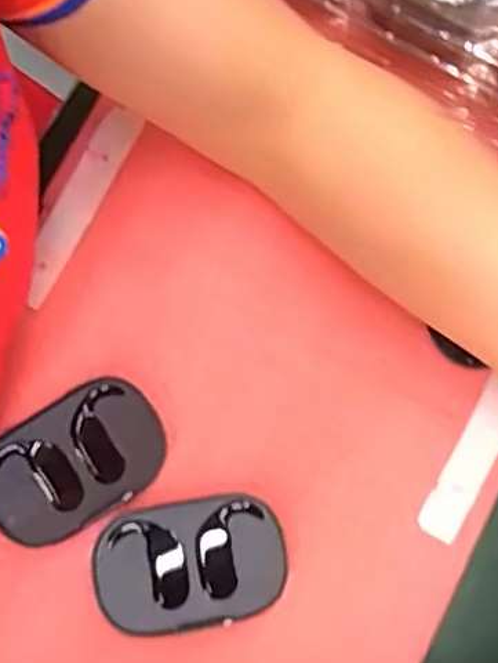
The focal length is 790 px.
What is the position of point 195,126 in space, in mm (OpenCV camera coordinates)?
(-23, -87, 342)

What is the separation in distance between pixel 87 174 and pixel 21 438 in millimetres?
138

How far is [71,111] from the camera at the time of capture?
0.41 meters

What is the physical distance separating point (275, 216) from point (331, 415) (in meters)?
0.10

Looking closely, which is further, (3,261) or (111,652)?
(111,652)

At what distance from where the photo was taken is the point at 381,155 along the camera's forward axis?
310mm

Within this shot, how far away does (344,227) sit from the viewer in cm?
33.9

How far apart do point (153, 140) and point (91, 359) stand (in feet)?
0.37

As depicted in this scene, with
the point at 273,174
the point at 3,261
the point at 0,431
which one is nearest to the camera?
the point at 3,261

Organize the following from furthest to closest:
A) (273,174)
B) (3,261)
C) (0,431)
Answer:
(0,431), (273,174), (3,261)

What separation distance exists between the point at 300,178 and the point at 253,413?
12.1 cm

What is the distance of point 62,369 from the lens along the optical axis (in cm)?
39.5

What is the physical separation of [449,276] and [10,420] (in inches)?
8.52

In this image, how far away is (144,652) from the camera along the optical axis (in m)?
0.38

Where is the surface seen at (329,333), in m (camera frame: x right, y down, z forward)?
(0.040, 0.001, 0.394)

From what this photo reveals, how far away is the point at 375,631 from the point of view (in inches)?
14.51

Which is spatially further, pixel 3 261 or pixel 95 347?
pixel 95 347

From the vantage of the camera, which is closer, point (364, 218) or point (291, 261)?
point (364, 218)

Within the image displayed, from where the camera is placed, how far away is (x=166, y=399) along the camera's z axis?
0.39 m

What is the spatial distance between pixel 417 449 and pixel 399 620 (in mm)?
82

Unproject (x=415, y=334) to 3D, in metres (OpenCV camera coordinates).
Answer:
(0.083, 0.002, 0.388)

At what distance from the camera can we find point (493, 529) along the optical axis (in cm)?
48.8

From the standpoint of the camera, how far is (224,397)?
0.39m
